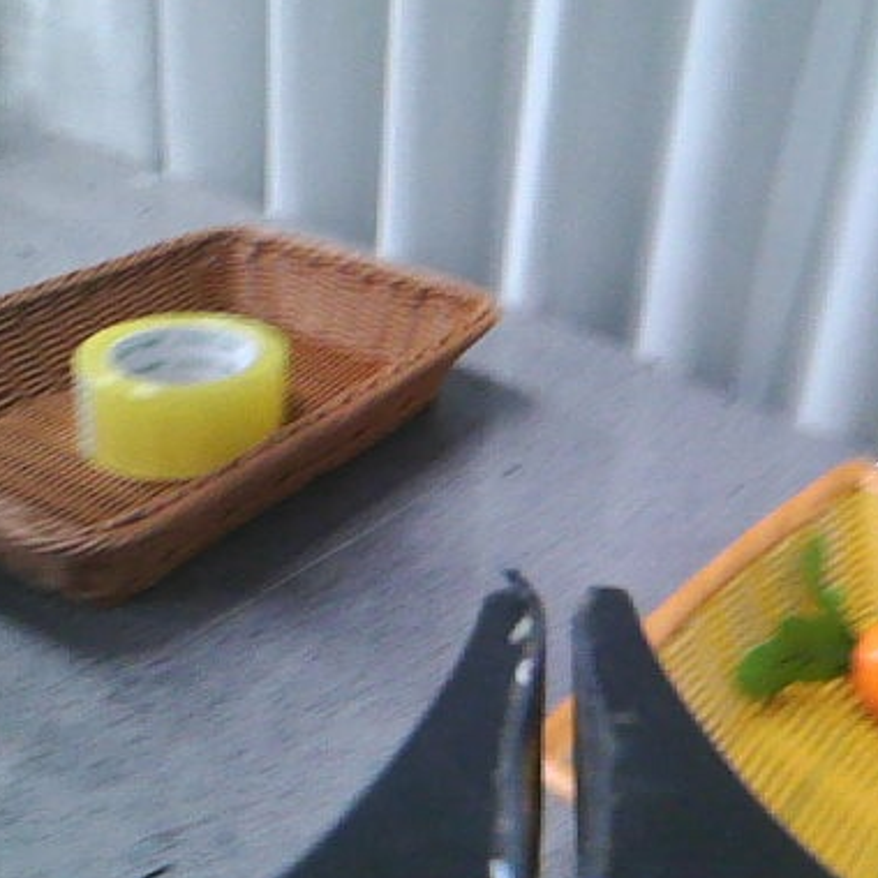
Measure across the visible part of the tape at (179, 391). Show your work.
Actual size ≈ 10.7 cm
Opposite edges: (75, 396), (283, 396)
Size in the image = 283 − 75 = 208 px
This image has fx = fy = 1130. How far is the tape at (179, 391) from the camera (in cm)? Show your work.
Distance from the camera = focal length × actual size / size in the image = 1130 × 10.7 / 208 = 58.1 cm
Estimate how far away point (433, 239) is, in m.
0.944
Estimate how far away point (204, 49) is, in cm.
102.2
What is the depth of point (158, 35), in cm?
104.3
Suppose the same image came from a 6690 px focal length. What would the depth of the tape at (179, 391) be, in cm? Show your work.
Distance from the camera = focal length × actual size / size in the image = 6690 × 10.7 / 208 = 344.1 cm
